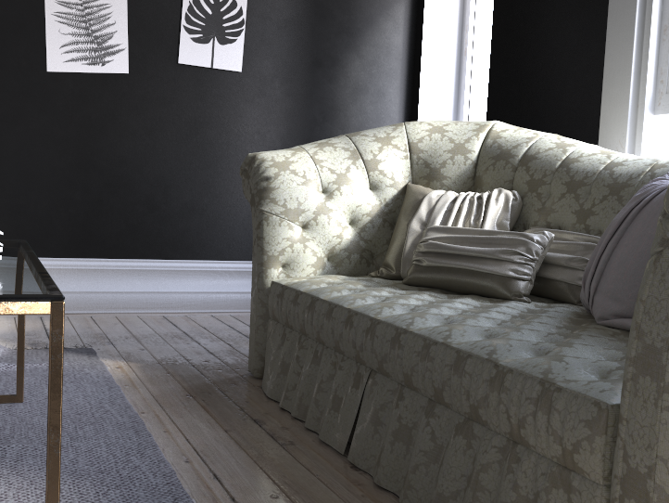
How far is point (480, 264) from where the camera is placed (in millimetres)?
2778

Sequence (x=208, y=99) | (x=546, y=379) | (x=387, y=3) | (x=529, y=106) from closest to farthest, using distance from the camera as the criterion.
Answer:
(x=546, y=379)
(x=529, y=106)
(x=208, y=99)
(x=387, y=3)

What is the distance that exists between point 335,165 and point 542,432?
80.2 inches

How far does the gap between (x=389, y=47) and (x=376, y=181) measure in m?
2.30

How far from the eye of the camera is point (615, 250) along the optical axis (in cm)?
228

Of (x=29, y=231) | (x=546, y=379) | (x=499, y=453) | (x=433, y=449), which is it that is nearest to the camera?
(x=546, y=379)

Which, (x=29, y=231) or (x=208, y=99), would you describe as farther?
(x=208, y=99)

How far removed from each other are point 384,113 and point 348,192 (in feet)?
7.33

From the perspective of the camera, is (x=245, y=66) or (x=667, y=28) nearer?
(x=667, y=28)

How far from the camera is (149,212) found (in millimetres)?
5016

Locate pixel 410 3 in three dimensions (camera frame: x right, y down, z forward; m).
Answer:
(0.51, -1.68, 5.59)

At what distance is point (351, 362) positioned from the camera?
255cm

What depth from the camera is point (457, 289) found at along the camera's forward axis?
2.88 m

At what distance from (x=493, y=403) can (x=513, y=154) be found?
179 centimetres

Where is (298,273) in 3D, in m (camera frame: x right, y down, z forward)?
(-0.15, 0.09, 3.37)

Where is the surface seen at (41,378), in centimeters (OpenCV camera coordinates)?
(-114, 49, 318)

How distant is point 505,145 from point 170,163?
235 cm

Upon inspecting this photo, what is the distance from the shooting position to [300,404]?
9.19 feet

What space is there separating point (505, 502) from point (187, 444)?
110 cm

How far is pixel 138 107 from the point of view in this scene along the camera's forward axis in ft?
16.2

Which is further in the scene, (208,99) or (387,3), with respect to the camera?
(387,3)

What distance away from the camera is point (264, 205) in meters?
3.38

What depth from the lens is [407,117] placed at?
18.6ft
